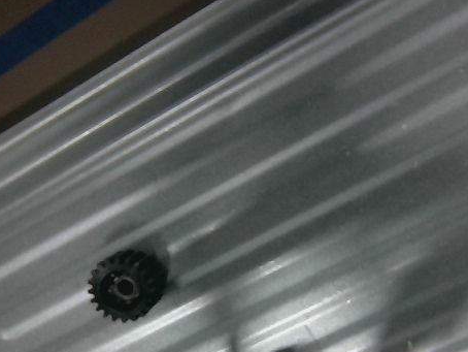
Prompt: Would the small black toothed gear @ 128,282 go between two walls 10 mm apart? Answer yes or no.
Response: no

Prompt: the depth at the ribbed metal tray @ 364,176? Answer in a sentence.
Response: The z-distance from the camera to the ribbed metal tray @ 364,176 is 148 mm.

